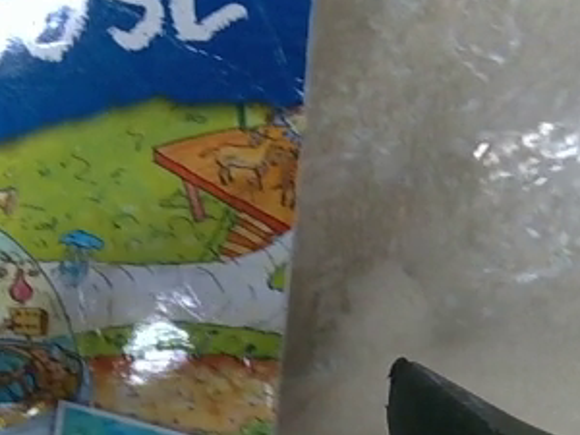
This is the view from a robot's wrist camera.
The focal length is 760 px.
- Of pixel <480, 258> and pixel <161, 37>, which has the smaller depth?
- Pixel <161, 37>.
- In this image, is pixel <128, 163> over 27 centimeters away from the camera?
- No.
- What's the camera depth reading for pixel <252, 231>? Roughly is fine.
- 13 centimeters.
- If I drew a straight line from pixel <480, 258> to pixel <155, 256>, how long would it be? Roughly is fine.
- 7 centimeters.
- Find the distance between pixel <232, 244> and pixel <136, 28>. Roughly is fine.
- 4 centimeters.
